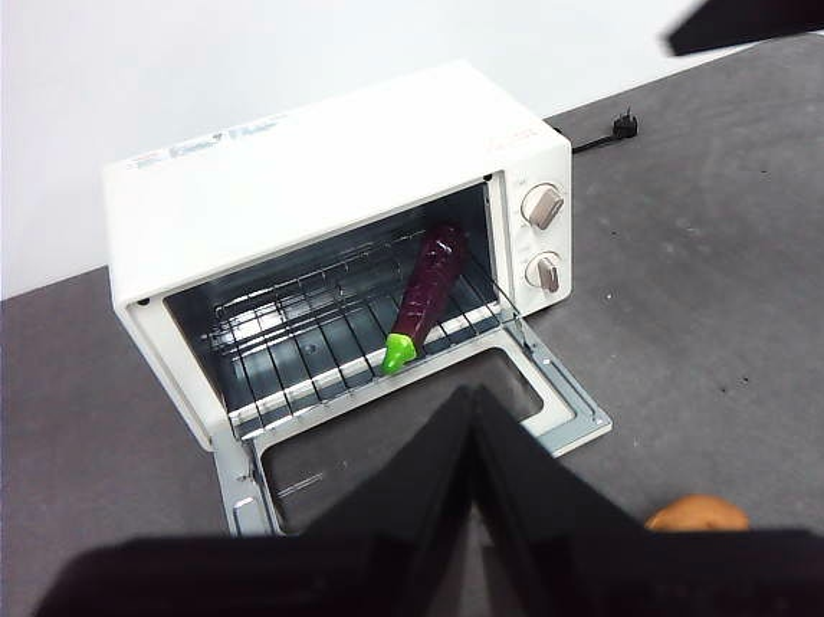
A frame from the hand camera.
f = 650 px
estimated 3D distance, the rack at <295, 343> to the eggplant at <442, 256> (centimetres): 17.9
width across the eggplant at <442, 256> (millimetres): 35
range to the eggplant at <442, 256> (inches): 22.5
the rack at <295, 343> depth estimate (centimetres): 63.6
